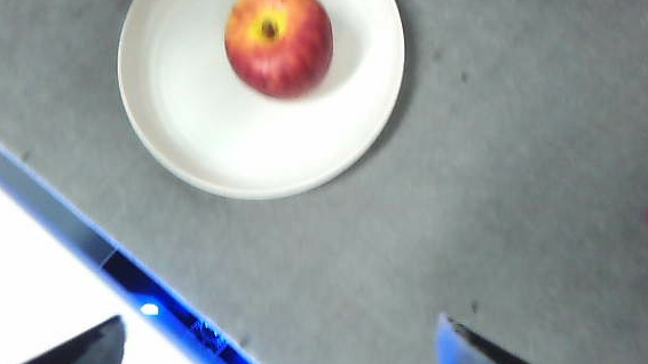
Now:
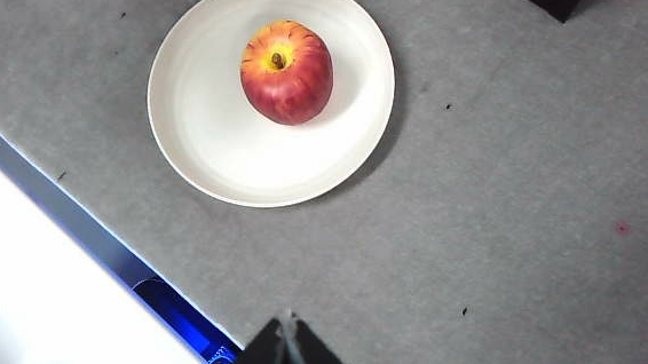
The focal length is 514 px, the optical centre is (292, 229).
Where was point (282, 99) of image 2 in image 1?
[274, 74]
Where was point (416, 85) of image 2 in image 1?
[428, 50]
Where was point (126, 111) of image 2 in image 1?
[95, 81]
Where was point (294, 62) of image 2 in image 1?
[288, 30]
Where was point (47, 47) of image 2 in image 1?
[1, 3]
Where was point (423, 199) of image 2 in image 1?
[432, 184]
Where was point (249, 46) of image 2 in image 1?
[234, 10]
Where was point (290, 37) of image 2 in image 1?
[282, 0]
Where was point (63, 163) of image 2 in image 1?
[27, 141]
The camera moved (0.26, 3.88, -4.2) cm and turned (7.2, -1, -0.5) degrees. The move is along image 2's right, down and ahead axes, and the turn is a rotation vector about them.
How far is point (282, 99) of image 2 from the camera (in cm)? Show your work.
Match in image 1: (274, 74)
Lens distortion: small
With the camera's turn undone = (274, 74) rotated by (-7.2, 1, 0.5) degrees = (284, 142)
Shift in y = 142 − 99 = 43 px
Pixels from centre = 142 − 229 = -87 px
Depth = (focal length × move down − pixels from centre × move ahead) ÷ shift = (514 × 3.88 − (-87) × (-4.2)) ÷ 43 = (1994.32 − 365.4) ÷ 43 = 1628.92 ÷ 43 = 37.9 cm
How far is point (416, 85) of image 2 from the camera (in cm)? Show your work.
Match in image 1: (428, 50)
Lens distortion: small
With the camera's turn undone = (428, 50) rotated by (-7.2, 1, 0.5) degrees = (434, 120)
Shift in y = 120 − 85 = 35 px
Pixels from centre = 120 − 229 = -109 px
Depth = (focal length × move down − pixels from centre × move ahead) ÷ shift = (514 × 3.88 − (-109) × (-4.2)) ÷ 35 = (1994.32 − 457.8) ÷ 35 = 1536.52 ÷ 35 = 43.9 cm
